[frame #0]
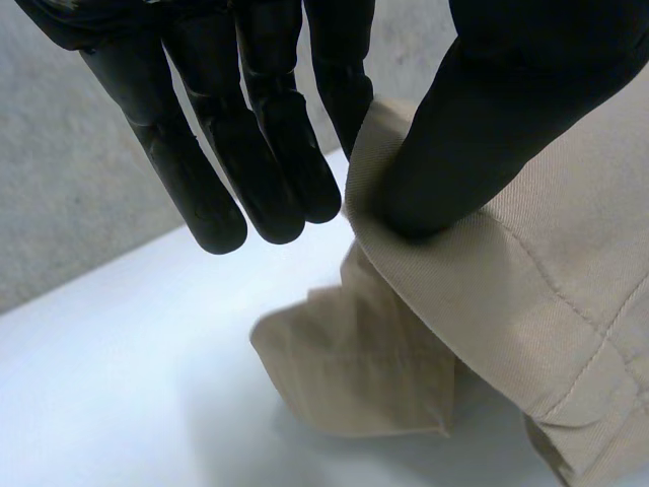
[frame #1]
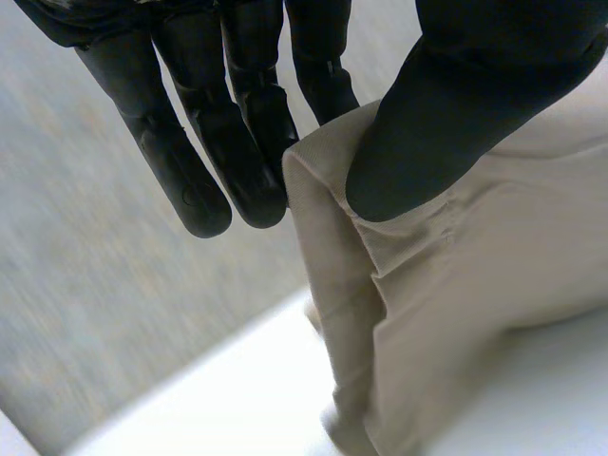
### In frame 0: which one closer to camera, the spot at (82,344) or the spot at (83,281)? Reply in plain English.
In the comparison between the spot at (82,344) and the spot at (83,281), the closer to the camera is the spot at (82,344).

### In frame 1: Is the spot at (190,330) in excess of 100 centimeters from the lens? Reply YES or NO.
NO

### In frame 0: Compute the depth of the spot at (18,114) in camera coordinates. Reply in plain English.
The spot at (18,114) lies at roughly 50.4 centimeters from the camera.

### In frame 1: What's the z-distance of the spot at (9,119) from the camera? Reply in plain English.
The spot at (9,119) lies at roughly 52.4 centimeters from the camera.

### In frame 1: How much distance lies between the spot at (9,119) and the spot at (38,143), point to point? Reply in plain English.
In the real scene, the spot at (9,119) and the spot at (38,143) are separated by 4.8 centimeters, point to point.

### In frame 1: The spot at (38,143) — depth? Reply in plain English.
The scene depth at the spot at (38,143) is 53.4 centimeters.

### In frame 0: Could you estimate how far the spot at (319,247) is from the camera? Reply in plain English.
The image puts the spot at (319,247) at a depth of 46.8 centimeters.

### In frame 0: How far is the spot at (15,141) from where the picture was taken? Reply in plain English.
The spot at (15,141) is at a depth of 51.0 centimeters.

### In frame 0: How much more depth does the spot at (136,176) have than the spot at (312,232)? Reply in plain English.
Measured from the camera, the spot at (136,176) sits behind the spot at (312,232) by 9.1 centimeters.

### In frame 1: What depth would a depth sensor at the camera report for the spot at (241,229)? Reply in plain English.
The scene depth at the spot at (241,229) is 61.0 centimeters.

